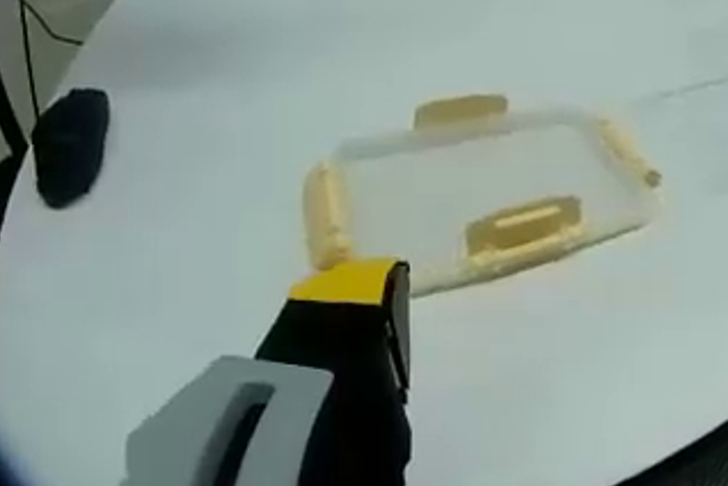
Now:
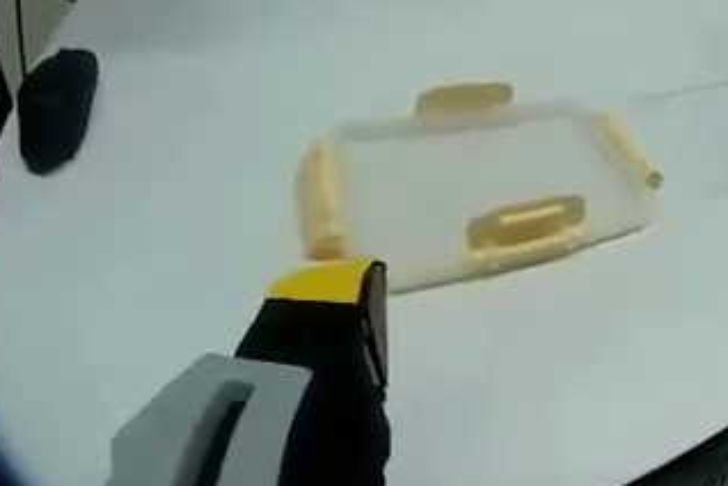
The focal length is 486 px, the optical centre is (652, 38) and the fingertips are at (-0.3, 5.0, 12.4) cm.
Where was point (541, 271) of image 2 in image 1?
[541, 272]
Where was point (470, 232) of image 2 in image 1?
[468, 237]
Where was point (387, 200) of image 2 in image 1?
[390, 212]
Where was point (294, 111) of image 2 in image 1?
[298, 133]
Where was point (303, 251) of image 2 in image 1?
[311, 262]
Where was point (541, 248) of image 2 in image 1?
[539, 249]
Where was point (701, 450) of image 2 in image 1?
[698, 447]
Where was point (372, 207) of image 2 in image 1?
[374, 219]
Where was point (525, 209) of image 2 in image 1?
[520, 212]
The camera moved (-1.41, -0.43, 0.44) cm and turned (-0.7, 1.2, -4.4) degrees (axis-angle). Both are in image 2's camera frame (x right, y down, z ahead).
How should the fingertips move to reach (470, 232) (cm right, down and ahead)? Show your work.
Match in image 1: (468, 237)
Lens distortion: too large to triangulate
Estimated depth ≈ 19.2 cm
Right of the camera ≈ -8.0 cm
Down from the camera ≈ 8.6 cm
Offset = (right, down, depth) - fingertips = (-8.0, 8.6, 19.2) - (-0.3, 5.0, 12.4) = (-7.7, 3.6, 6.8) cm
Is that point where the fingertips would close? no
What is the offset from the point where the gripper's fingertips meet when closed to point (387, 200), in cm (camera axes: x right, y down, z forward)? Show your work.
Match in image 1: (390, 212)
Lens distortion: too large to triangulate
Estimated depth ≈ 21.3 cm
Right of the camera ≈ -13.6 cm
Down from the camera ≈ 8.3 cm
Offset = (right, down, depth) - fingertips = (-13.6, 8.3, 21.3) - (-0.3, 5.0, 12.4) = (-13.3, 3.3, 8.9) cm
Is that point where the fingertips would close? no
